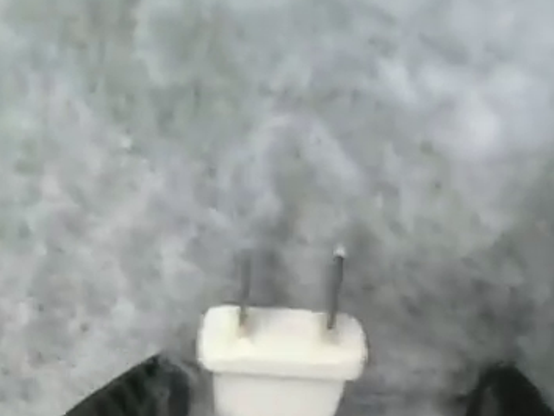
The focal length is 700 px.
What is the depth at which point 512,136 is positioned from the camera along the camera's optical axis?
0.101 metres

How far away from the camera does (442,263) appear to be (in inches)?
4.29

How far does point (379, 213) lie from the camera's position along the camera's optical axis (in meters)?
0.106

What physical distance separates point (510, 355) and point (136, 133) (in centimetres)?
6.9

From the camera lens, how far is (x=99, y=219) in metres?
0.106

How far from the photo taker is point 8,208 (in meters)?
0.106

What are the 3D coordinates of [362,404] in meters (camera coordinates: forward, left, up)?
(0.119, -0.015, -0.034)

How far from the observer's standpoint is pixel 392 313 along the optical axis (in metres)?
0.112

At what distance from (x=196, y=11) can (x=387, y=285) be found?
4.9 centimetres

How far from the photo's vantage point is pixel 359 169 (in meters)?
0.103

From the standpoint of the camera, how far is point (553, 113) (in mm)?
100

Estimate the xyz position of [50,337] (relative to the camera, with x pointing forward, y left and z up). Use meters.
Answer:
(0.114, 0.037, -0.021)

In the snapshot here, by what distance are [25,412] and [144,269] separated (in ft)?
0.119

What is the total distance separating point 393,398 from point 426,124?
47mm

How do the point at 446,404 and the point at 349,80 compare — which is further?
the point at 446,404

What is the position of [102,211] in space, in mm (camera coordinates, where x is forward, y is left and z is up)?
(106, 26, -1)

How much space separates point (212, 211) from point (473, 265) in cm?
4.1

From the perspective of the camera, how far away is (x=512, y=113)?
0.328ft
